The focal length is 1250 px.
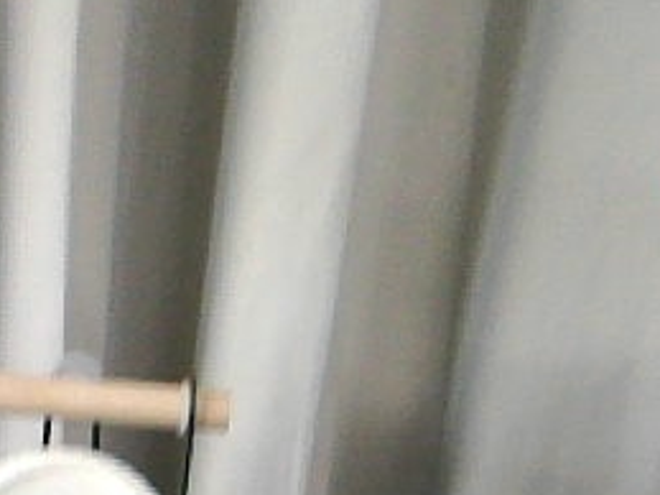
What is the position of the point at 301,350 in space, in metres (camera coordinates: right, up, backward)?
(-0.013, -0.046, -0.558)

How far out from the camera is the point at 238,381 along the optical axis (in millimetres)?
570

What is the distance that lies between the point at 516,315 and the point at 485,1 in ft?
0.47

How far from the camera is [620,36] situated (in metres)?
0.54

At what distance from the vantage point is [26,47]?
0.50m

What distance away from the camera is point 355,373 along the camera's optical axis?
614 millimetres

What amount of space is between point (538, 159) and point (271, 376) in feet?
0.50

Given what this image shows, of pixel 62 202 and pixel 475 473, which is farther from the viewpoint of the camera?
pixel 475 473

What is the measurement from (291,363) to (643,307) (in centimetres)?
16.0

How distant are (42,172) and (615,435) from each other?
0.29 meters

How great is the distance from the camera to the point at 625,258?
57.0cm

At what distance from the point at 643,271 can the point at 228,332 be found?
0.19m

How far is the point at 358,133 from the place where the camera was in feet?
1.70

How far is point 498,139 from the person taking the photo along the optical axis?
58.1 cm

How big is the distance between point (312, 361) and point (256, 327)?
2.9cm

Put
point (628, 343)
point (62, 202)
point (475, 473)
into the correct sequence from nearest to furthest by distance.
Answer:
1. point (62, 202)
2. point (628, 343)
3. point (475, 473)

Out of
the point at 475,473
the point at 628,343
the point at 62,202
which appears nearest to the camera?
the point at 62,202

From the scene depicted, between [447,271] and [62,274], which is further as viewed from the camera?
[447,271]

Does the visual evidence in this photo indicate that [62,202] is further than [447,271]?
No

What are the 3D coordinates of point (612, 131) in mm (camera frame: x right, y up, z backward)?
(121, 49, -554)

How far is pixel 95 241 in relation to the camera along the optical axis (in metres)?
0.54

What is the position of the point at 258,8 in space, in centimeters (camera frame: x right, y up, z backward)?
(-3.0, 9.8, -52.2)

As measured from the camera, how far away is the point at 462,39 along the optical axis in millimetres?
570
